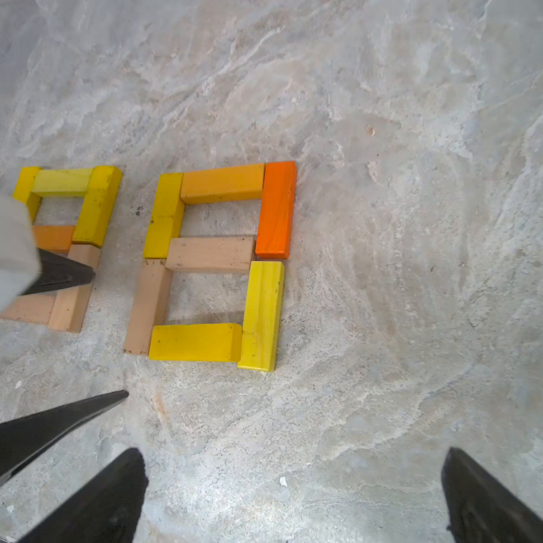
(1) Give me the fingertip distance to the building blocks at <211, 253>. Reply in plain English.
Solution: Approximately 223 millimetres.
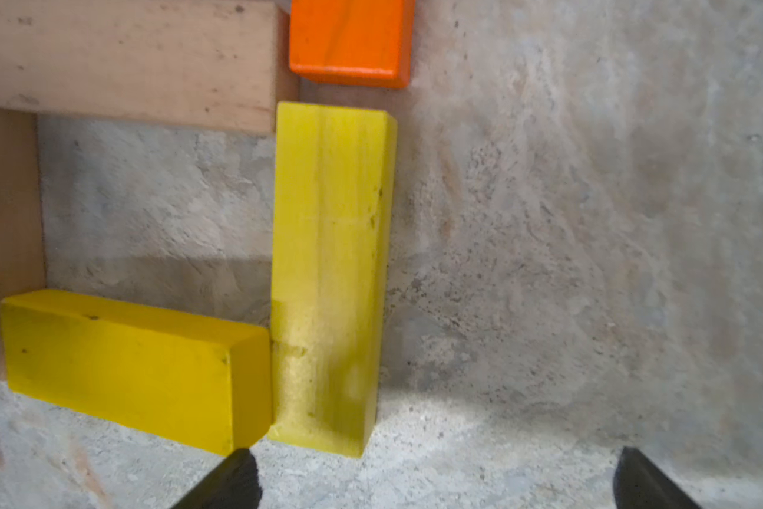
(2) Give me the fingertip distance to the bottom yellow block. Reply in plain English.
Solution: Approximately 89 millimetres.
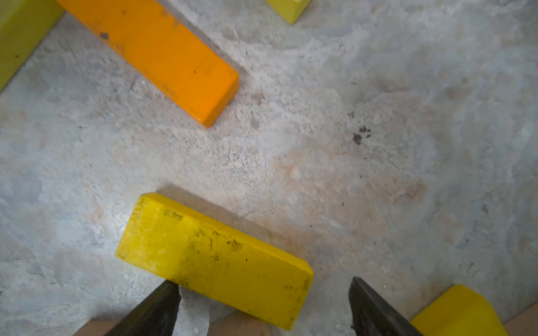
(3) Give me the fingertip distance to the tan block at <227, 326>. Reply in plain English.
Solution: Approximately 26 millimetres.
